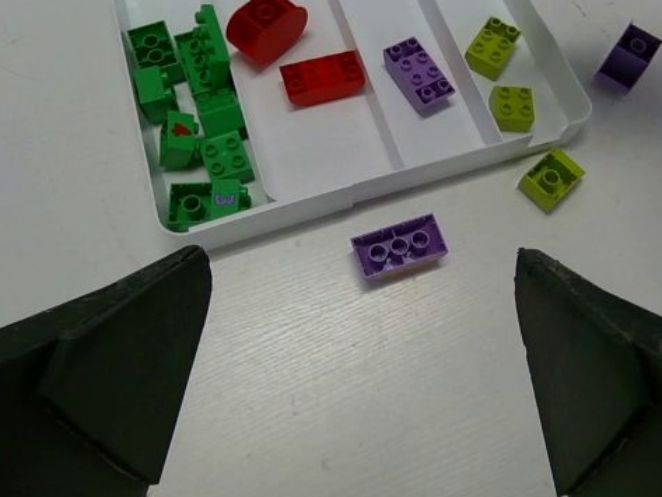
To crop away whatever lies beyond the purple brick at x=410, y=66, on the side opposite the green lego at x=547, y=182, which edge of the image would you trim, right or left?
left
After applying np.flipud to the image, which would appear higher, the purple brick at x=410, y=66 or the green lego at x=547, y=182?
the green lego
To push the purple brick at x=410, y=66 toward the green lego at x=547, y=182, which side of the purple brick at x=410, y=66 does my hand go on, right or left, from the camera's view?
left
